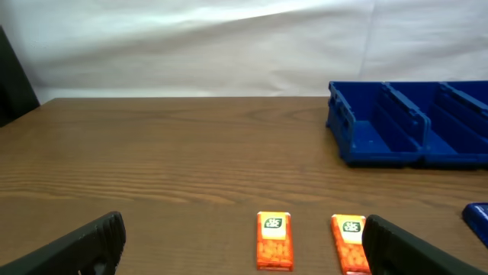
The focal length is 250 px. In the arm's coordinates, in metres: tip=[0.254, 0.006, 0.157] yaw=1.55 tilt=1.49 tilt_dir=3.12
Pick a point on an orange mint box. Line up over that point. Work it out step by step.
Orange mint box: at (275, 244)
Where the gripper would land: below the image
Gap right in the image: about 0.029 m
Gap up in the image: about 0.101 m
Image right, in the arm's axes = (cos(yaw), sin(yaw)) = (cos(1.55), sin(1.55)) = (0.021, 1.000)
Image up, in the arm's axes = (-sin(yaw), cos(yaw)) = (-1.000, 0.021)
Move = gap right * image right + gap up * image up = 0.029 * (0.021, 1.000) + 0.101 * (-1.000, 0.021) = (-0.100, 0.031) m
Target = tip + move = (0.254, 0.006) + (-0.100, 0.031) = (0.154, 0.037) m
Length of the move = sqrt((-0.100)^2 + 0.031^2) = 0.105 m
Lined up to begin with (within 0.02 m)? 0.105 >= 0.02, so no
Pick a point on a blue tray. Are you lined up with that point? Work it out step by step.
Blue tray: at (402, 123)
Where the gripper would land: below the image
Gap right in the image: about 0.230 m
Gap up in the image: about 0.286 m
Image right, in the arm's axes = (cos(yaw), sin(yaw)) = (cos(1.55), sin(1.55)) = (0.021, 1.000)
Image up, in the arm's axes = (-sin(yaw), cos(yaw)) = (-1.000, 0.021)
Move = gap right * image right + gap up * image up = 0.230 * (0.021, 1.000) + 0.286 * (-1.000, 0.021) = (-0.281, 0.236) m
Target = tip + move = (0.254, 0.006) + (-0.281, 0.236) = (-0.027, 0.242) m
Length of the move = sqrt((-0.281)^2 + 0.236^2) = 0.367 m
Lined up (within 0.02 m)? 0.367 >= 0.02, so no
